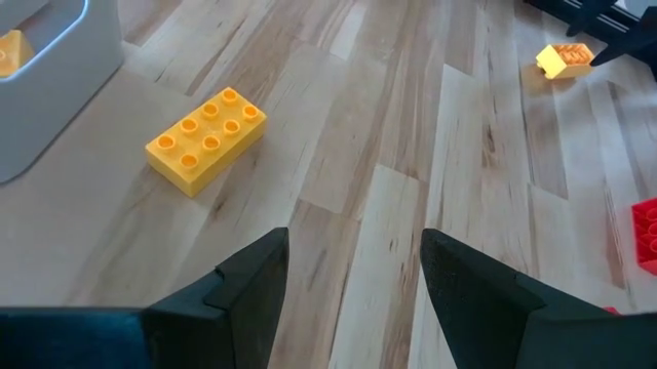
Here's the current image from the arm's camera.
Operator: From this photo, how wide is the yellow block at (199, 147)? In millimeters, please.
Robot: roughly 34 millimeters
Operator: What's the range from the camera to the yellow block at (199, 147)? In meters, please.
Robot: roughly 0.181 meters
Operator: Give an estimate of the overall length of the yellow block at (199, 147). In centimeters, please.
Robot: roughly 6.5 centimeters
